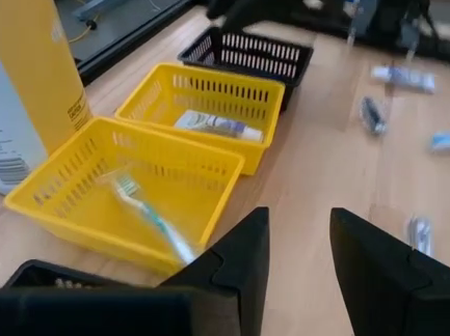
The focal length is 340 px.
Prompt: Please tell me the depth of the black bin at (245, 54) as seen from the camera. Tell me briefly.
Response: In camera coordinates, the black bin at (245, 54) has a depth of 19.5 inches.

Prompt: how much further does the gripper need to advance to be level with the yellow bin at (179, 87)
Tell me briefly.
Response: The gripper's remaining advance to be level with the yellow bin at (179, 87) is 12.6 inches.

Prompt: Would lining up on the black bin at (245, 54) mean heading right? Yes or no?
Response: No.

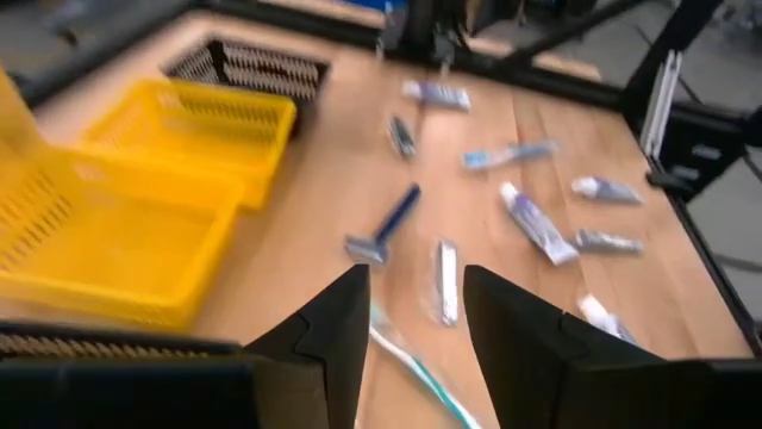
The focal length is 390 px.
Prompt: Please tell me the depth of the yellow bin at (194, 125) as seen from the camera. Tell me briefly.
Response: In camera coordinates, the yellow bin at (194, 125) has a depth of 15.8 inches.

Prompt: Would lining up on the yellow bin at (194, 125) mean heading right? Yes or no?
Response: No.

